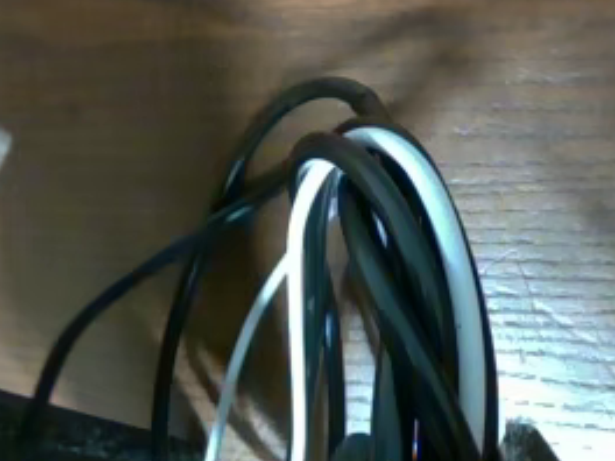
What's the camera's distance to the surface at (206, 222)? In cm, please.
=> About 20.6 centimetres.
In this picture, how far from the camera is the surface at (266, 145)? In cm, please.
=> About 19.5 centimetres.
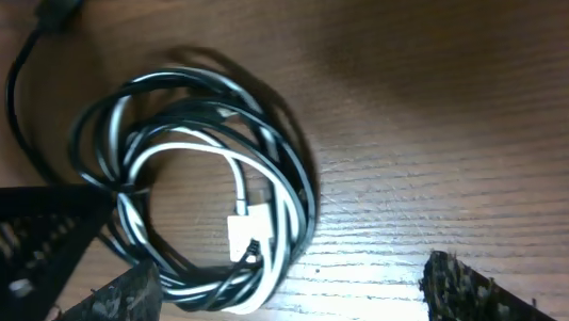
What's the camera's distance to the surface at (243, 43)? In cm, please.
=> About 16.9 centimetres.
In this picture, how far from the camera is the surface at (187, 143)? In cm, please.
=> About 17.9 centimetres.
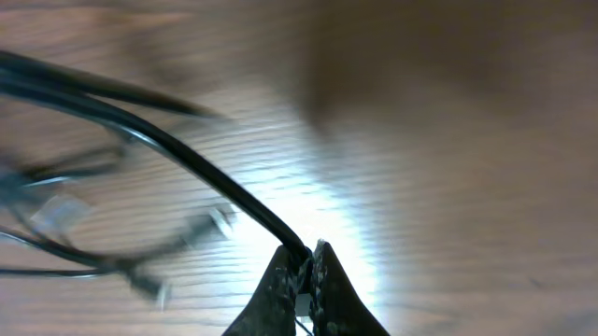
What's the camera's distance to the surface at (574, 69)? In cm, please.
=> About 13.0 centimetres.
In this picture, how far from the camera is the surface at (526, 153)? In cm, please.
=> About 14.2 centimetres.
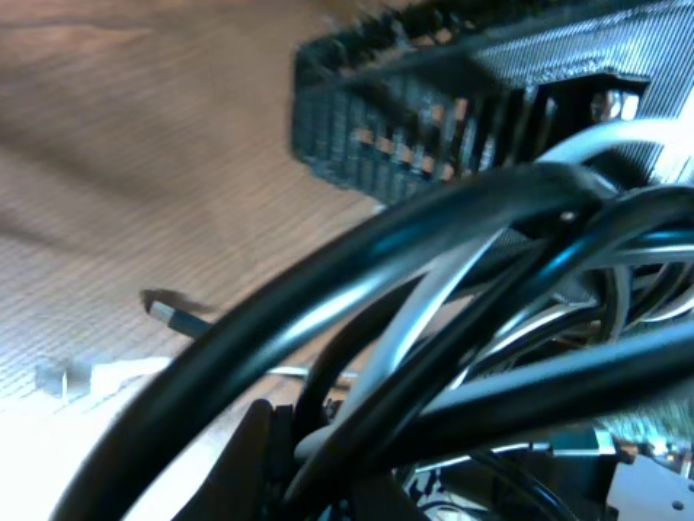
What's the camera's distance to the surface at (185, 185)? In cm, please.
=> About 27.3 centimetres.
In this picture, how far from the camera is the surface at (376, 48)? In cm, please.
=> About 13.9 centimetres.
